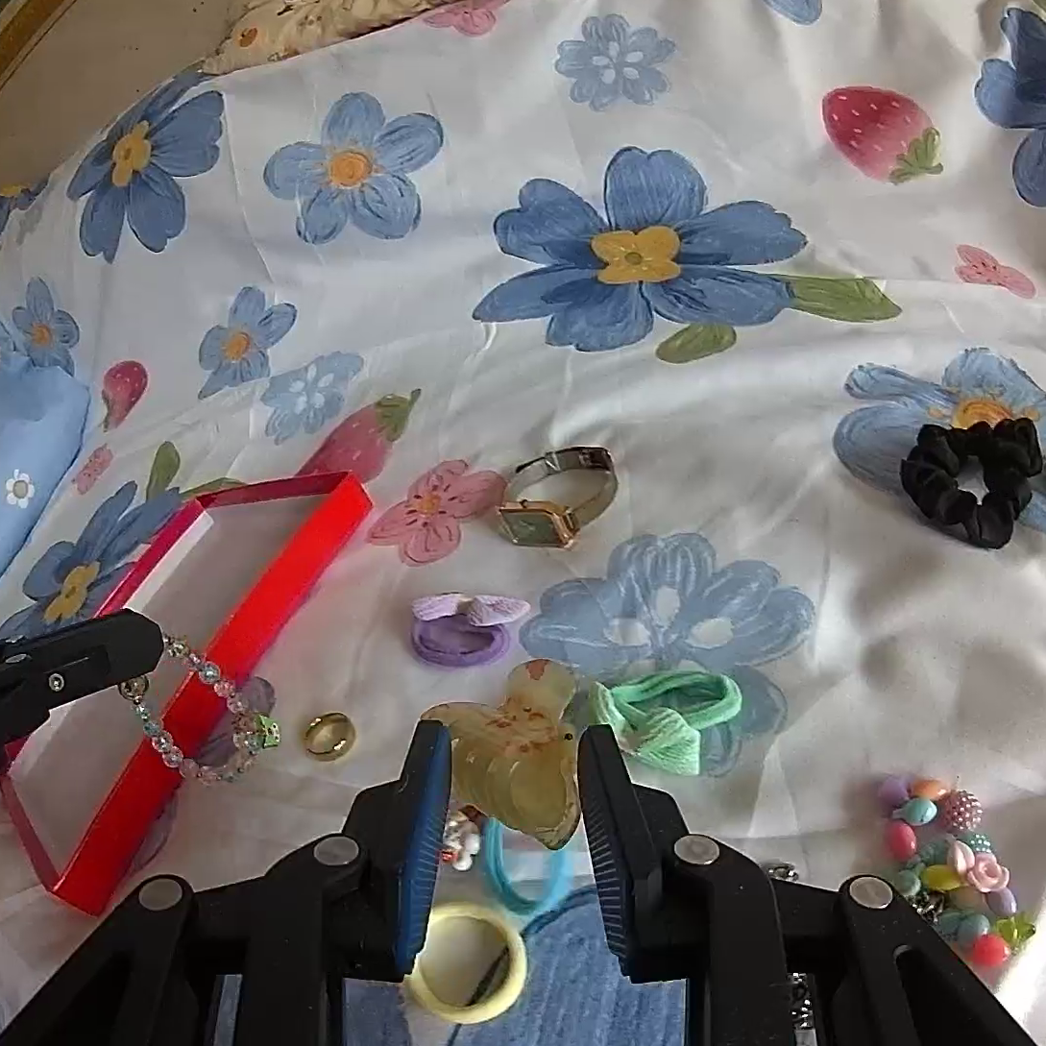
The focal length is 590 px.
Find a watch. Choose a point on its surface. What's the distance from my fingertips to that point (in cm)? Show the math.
Where the fingertips would meet: at (513, 747), depth ≈ 12.9 cm
Watch: at (555, 504), depth ≈ 27.5 cm
Forward = object depth − fingertip depth = 27.5 − 12.9 = 14.6 cm
Right of the fingertips ≈ 2.1 cm
Down from the fingertips ≈ -7.4 cm
Total distance = √(forward² + right² + down²) = √(14.6² + 2.1² + (-7.4)²) = 16.5 cm
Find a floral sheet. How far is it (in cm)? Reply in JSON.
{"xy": [690, 101], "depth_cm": 38.3}
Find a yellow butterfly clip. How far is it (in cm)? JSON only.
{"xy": [522, 754], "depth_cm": 13.0}
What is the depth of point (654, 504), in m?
0.263
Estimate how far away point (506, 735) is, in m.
0.133
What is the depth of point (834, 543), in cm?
21.1
